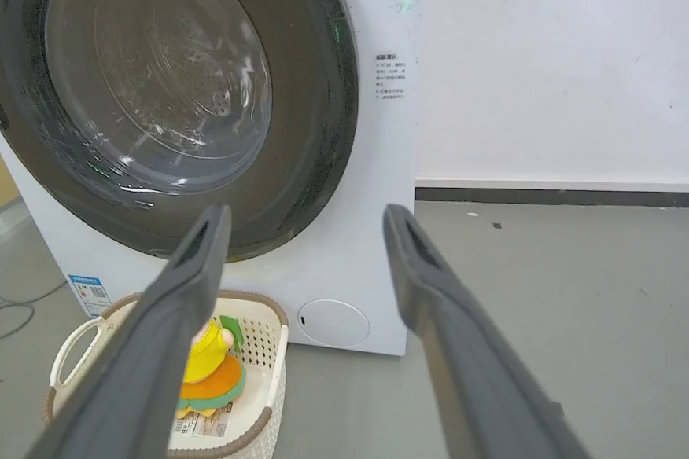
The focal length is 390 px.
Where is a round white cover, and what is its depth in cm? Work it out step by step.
Location: (333, 324)
Endpoints: (297, 317), (370, 329)
Size in the image = sqrt((370 - 297)^2 + (329 - 317)^2) = 74 px
Real size: about 11.5 cm
Distance from the camera = focal length * real size / size in the image = 390 * 11.5 / 74 = 60.6 cm
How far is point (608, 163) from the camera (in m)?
0.88
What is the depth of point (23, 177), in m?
0.60
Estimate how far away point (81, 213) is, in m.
0.56
